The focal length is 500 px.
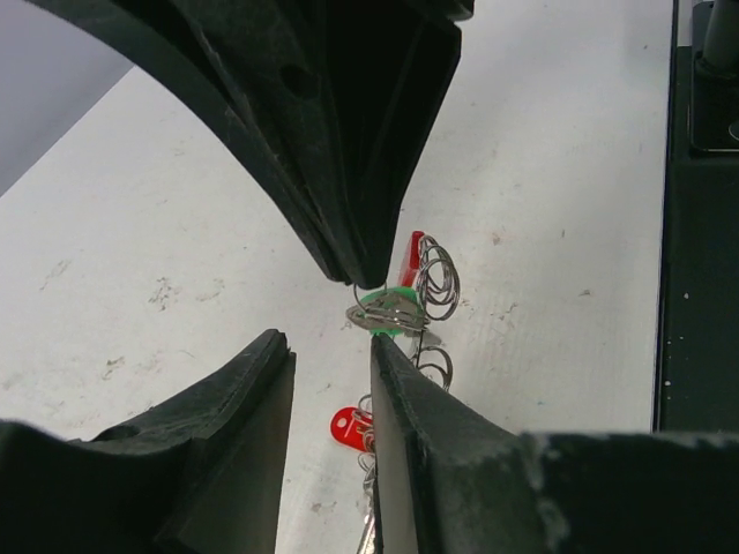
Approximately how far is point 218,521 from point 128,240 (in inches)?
17.77

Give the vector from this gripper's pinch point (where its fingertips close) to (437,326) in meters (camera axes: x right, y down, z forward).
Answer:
(0.055, 0.012, 0.168)

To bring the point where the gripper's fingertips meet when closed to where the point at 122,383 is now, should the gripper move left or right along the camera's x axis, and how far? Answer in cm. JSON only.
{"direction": "left", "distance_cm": 16.7}

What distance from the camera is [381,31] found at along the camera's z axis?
12.4cm

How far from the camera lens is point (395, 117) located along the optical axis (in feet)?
0.45

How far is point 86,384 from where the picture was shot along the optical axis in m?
0.36

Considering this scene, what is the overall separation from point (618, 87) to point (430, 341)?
278 millimetres

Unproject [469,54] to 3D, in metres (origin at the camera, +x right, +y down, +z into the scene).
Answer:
(0.100, -0.224, 0.511)

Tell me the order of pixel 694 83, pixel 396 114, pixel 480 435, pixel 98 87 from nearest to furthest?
pixel 480 435
pixel 396 114
pixel 694 83
pixel 98 87

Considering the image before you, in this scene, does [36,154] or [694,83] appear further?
[36,154]

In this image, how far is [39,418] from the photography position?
0.35m

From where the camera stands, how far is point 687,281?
0.29 m

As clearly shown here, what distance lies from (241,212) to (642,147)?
32.2 centimetres

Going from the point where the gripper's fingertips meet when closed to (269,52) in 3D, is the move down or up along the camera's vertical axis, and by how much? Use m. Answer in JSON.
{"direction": "up", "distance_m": 0.061}

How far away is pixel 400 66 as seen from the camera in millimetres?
129

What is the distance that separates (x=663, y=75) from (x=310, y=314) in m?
0.34

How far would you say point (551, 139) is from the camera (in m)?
0.40

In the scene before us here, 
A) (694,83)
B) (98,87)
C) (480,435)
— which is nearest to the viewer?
(480,435)

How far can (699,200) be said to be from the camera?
1.070 feet

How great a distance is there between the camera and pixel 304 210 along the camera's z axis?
13.8 centimetres

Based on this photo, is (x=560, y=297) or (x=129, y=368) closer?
(x=560, y=297)

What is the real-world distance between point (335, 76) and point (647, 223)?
0.926 feet

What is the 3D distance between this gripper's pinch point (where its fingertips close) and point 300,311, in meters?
0.21

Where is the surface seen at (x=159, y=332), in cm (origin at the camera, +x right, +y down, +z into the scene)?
(-16.2, 4.3, 37.6)

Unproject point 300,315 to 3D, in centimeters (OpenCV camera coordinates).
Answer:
(-4.9, 2.7, 35.0)

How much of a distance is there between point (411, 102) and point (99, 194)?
0.50 meters
